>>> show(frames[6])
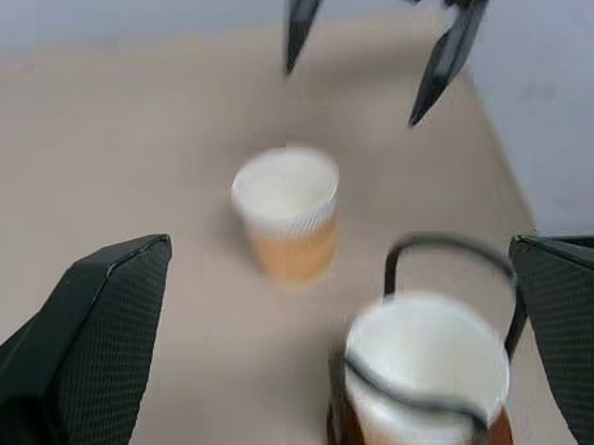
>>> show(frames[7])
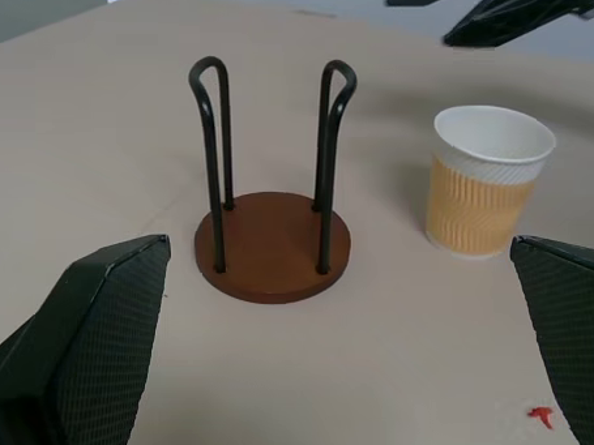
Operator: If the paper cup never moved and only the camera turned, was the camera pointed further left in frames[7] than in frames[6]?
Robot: yes
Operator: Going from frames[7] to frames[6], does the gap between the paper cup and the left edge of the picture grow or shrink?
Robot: shrink
